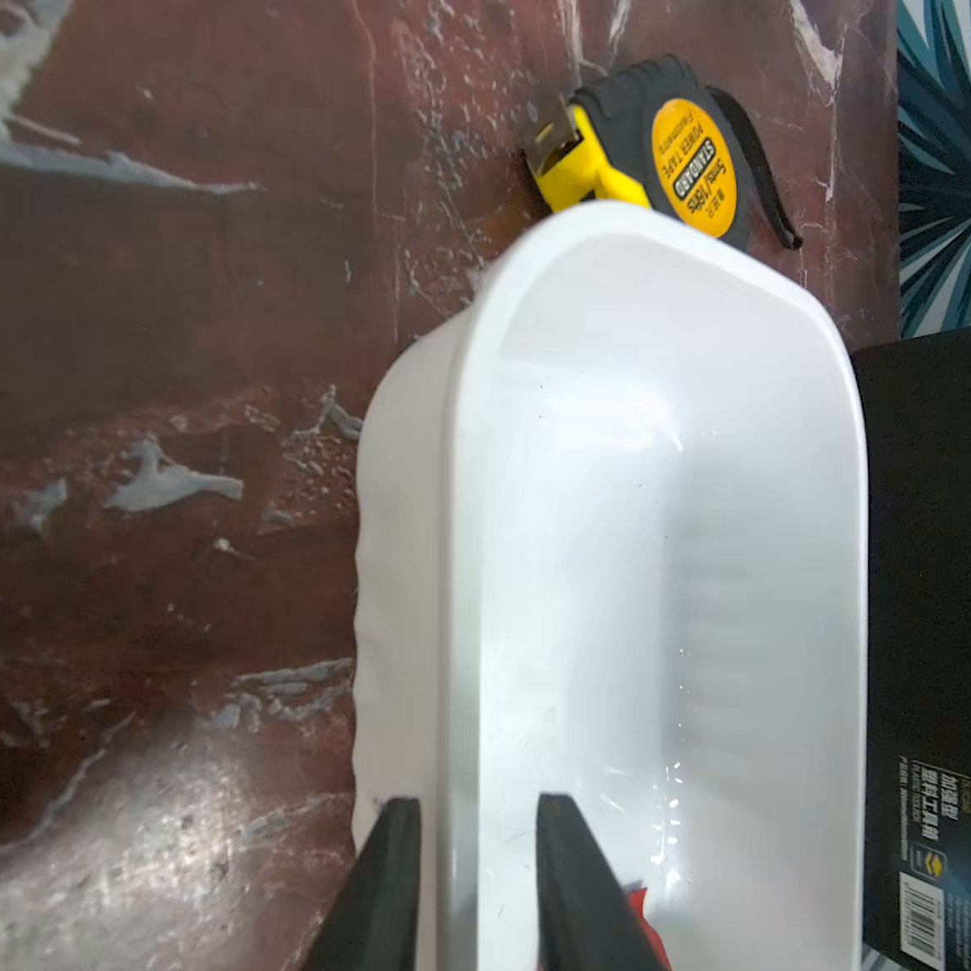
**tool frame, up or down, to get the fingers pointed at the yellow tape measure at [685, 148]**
up

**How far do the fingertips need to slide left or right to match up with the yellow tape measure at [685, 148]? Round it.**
right by 7cm

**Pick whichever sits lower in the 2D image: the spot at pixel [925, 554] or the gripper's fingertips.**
the gripper's fingertips

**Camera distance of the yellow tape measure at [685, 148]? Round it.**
roughly 18cm

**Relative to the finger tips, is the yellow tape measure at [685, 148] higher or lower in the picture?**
higher

